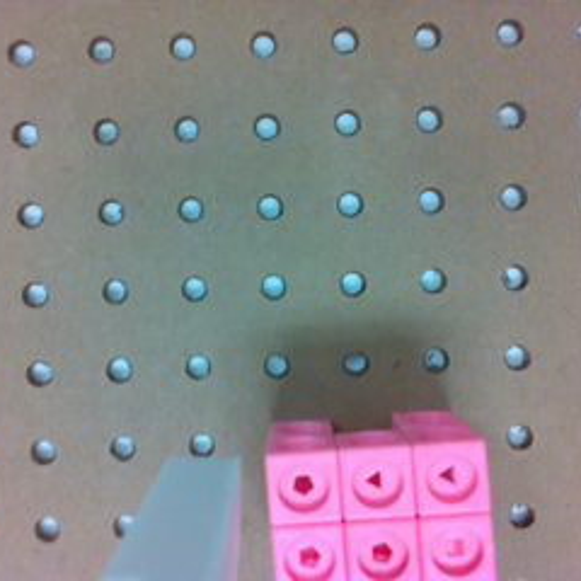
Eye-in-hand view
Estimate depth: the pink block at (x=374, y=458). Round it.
8 inches.
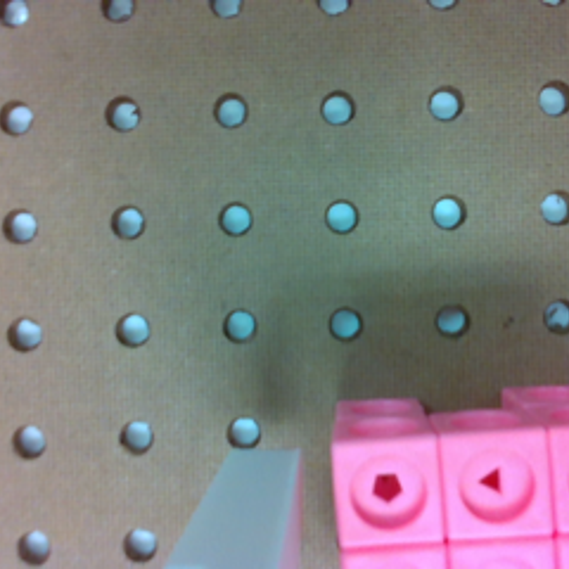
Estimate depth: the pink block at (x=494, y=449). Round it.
5 inches.
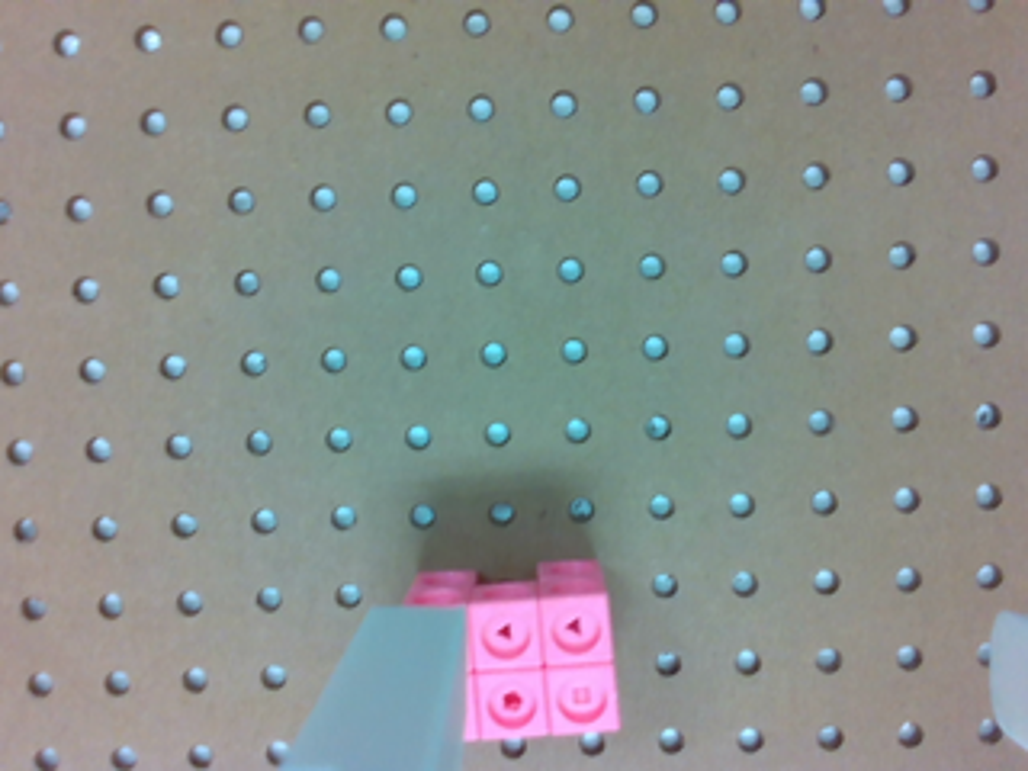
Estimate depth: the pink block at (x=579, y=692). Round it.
11 inches.
